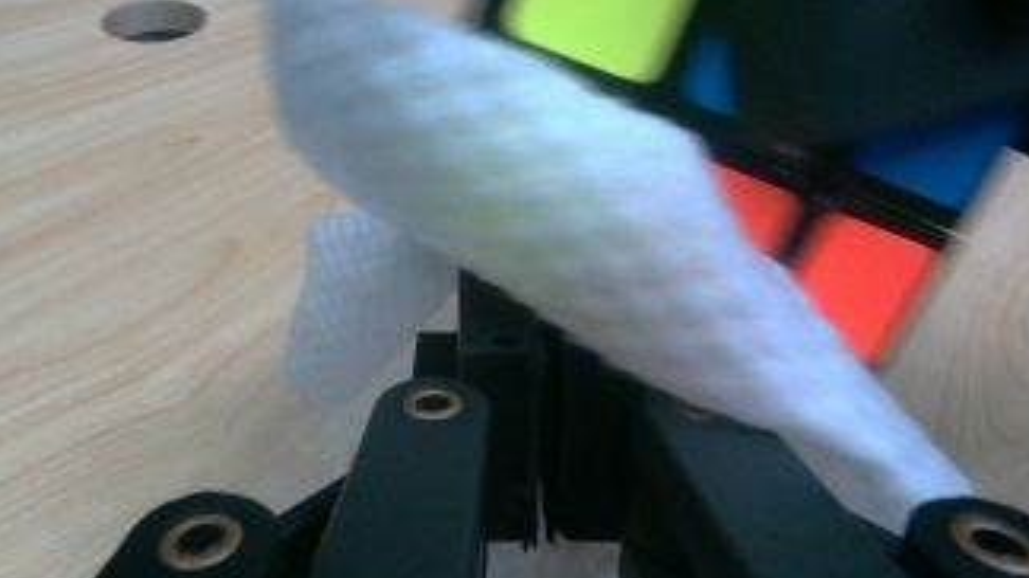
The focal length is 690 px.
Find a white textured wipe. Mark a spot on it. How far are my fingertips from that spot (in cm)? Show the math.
Where the fingertips would meet: pixel (523, 313), depth ≈ 11.2 cm
White textured wipe: pixel (681, 290), depth ≈ 7.7 cm
Ahead = object depth − fingertip depth = 7.7 − 11.2 = -3.5 cm
Right of the fingertips ≈ 1.4 cm
Down from the fingertips ≈ -0.5 cm
Distance = √(ahead² + right² + down²) = √((-3.5)² + 1.4² + (-0.5)²) = 3.8 cm
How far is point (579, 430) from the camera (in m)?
0.079
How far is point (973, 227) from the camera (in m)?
0.283
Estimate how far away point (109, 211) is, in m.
0.242
